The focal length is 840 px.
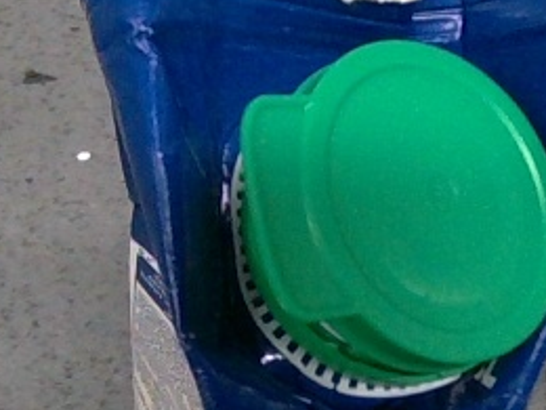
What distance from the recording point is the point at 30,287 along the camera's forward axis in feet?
0.972

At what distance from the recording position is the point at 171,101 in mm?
74

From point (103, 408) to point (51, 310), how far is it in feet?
0.135

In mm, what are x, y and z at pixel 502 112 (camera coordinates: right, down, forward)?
(22, -9, 79)

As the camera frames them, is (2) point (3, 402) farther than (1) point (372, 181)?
Yes

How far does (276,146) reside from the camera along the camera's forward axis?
0.072 metres

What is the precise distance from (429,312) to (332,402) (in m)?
0.015

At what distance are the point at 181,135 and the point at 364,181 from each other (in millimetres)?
17

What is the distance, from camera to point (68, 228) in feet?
1.020

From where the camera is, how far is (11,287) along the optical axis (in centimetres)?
29.5

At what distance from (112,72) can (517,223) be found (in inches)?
1.53

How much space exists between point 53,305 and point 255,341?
0.755 feet

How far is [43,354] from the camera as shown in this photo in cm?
28.3

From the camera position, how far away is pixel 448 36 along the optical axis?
0.289 ft

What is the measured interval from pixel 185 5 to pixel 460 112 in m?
0.027

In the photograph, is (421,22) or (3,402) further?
(3,402)

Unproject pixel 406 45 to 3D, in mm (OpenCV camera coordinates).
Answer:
(12, -15, 78)

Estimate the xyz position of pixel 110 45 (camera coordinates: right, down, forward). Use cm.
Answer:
(-1.4, -1.4, 7.5)

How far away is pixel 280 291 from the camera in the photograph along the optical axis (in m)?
0.072

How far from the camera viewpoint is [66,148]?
1.084 ft
